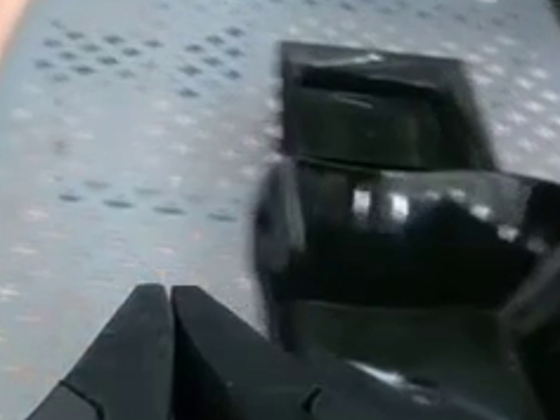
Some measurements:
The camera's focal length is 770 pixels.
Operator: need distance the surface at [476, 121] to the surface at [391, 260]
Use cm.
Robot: about 7.8 cm
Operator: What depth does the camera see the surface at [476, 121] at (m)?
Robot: about 0.261 m
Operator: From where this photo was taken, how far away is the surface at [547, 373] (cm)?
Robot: about 20.1 cm
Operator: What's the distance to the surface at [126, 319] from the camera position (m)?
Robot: about 0.090 m
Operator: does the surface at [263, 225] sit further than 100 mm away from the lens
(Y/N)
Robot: Y
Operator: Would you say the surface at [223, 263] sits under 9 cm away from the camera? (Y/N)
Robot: N
